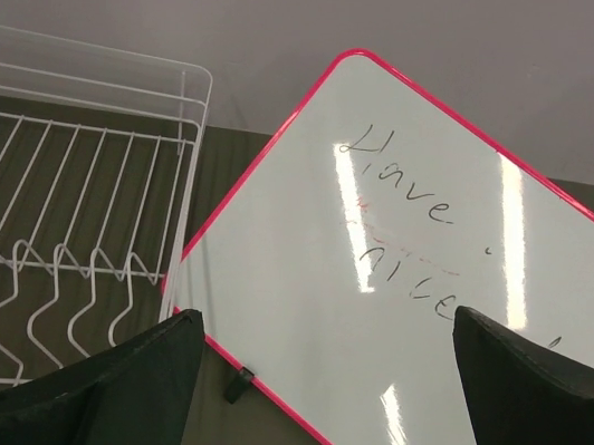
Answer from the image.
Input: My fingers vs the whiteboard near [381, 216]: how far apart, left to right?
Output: Right: 4.7 centimeters
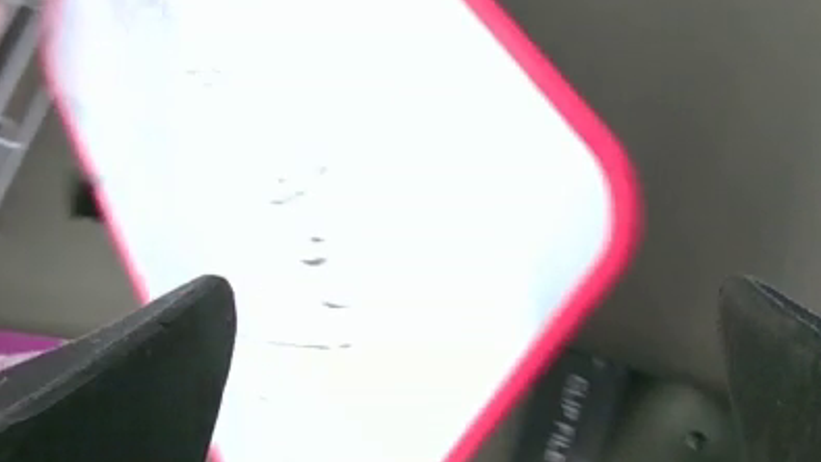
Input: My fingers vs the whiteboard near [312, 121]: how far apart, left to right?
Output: Left: 6.5 centimeters
